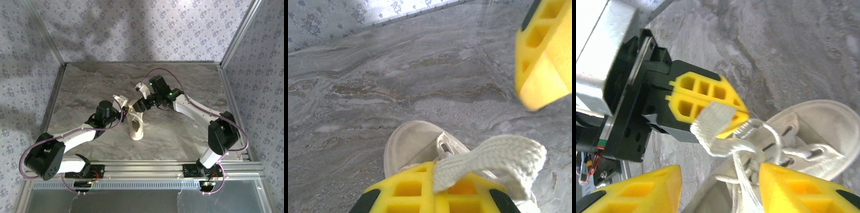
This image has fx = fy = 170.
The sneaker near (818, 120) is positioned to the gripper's right.
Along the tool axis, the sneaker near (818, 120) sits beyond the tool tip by 0.099 m.
